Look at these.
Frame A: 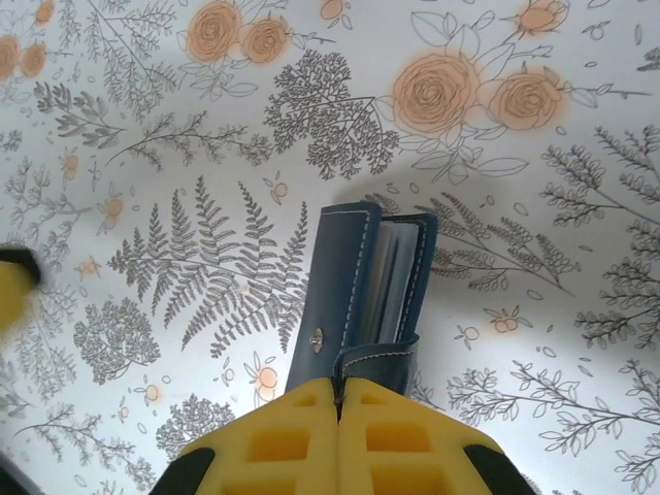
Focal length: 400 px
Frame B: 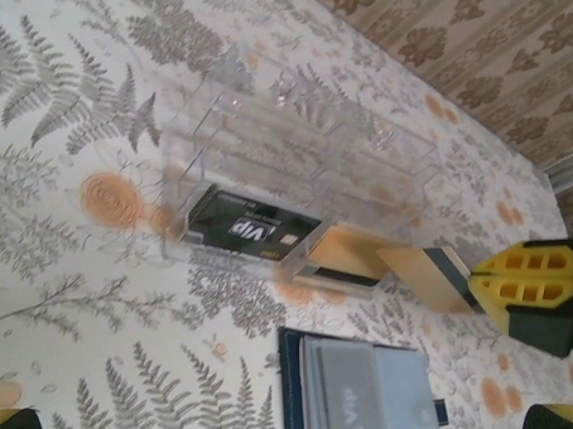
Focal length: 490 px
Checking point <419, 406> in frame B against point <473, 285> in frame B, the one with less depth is point <473, 285> in frame B.
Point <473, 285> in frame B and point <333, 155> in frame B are 8.7 in apart.
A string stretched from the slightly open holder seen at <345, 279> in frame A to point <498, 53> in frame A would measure 5.2 in.
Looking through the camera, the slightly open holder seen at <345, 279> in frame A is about 5.3 in away.
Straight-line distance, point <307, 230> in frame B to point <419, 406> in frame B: 6.8 in.
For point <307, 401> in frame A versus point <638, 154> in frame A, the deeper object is point <638, 154> in frame A.
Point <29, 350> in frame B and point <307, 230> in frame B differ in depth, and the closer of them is point <29, 350> in frame B.
